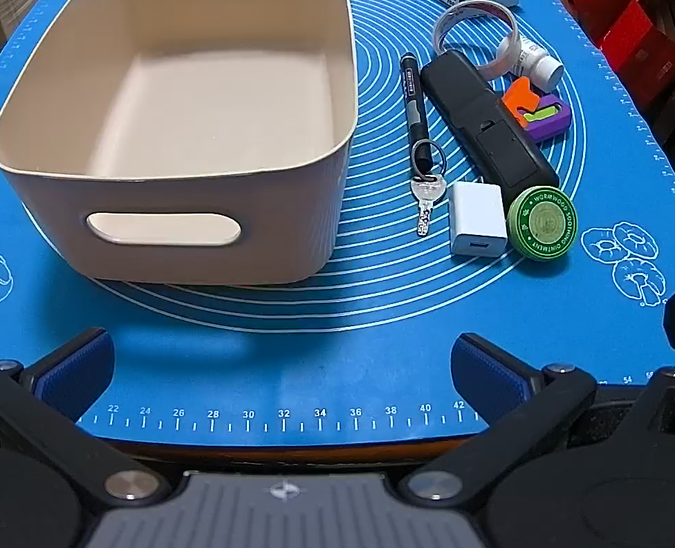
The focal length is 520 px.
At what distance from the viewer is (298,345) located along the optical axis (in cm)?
30.1

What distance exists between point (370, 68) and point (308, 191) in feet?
0.861

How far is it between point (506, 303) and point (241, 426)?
0.179m

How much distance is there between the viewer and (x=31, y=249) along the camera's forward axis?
326 millimetres

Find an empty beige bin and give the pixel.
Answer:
[119,168]

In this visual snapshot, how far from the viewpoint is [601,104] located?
43.9 cm

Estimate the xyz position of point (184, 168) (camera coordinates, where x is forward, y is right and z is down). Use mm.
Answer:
(372, -115, -79)

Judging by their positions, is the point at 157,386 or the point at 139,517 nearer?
the point at 139,517

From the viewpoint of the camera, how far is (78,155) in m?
0.338

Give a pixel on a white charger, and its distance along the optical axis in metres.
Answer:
[476, 219], 0.329 metres

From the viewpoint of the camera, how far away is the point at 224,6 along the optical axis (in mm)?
423

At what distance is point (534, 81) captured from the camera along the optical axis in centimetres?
42.7

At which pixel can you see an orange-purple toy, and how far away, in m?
[537, 108], 0.401 m

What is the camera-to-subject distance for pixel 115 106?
1.294 feet

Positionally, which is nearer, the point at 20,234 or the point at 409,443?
the point at 409,443

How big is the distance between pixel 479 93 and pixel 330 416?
0.276 meters

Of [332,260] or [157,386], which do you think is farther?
[332,260]

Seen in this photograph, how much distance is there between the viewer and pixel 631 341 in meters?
0.307

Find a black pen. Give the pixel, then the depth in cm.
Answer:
(416, 101), 39.9 cm

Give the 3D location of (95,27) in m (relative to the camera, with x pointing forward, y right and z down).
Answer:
(0.347, -0.193, -0.195)

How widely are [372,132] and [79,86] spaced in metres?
0.232

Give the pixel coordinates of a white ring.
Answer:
(476, 33)

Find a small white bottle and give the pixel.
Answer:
[541,61]
